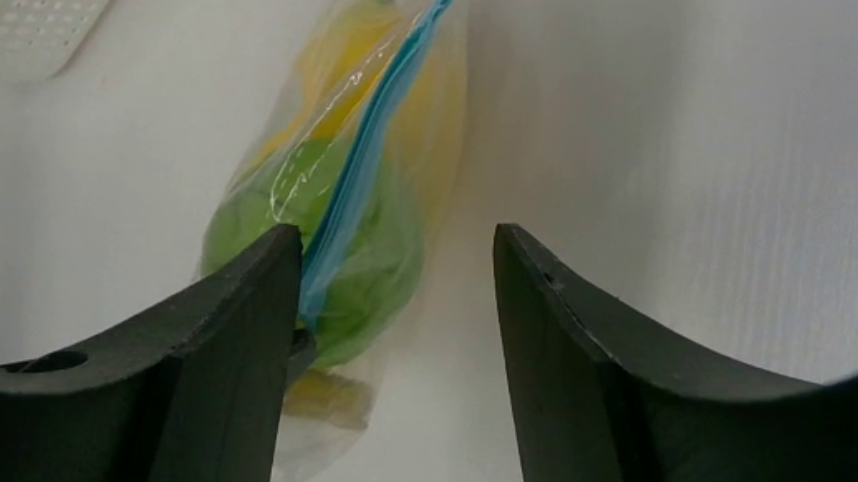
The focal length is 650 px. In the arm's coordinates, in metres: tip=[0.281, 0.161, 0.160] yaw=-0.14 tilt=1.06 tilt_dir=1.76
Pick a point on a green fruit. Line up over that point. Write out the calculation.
Green fruit: pixel (289, 191)
Spot straight below the gripper: (571, 226)
Error right in the picture ≈ -0.040 m
Error up in the picture ≈ 0.011 m
Picture right, in the arm's axes = (cos(yaw), sin(yaw)) = (cos(-0.14), sin(-0.14)) = (0.990, -0.140)
Picture up, in the arm's axes = (-sin(yaw), cos(yaw)) = (0.140, 0.990)
Move = error right * picture right + error up * picture up = -0.040 * (0.990, -0.140) + 0.011 * (0.140, 0.990) = (-0.038, 0.016) m
Goal = tip + move = (0.281, 0.161) + (-0.038, 0.016) = (0.243, 0.177) m
Length of the move = sqrt((-0.038)^2 + 0.016^2) = 0.041 m
Already lined up (within 0.02 m)? 0.041 >= 0.02, so no
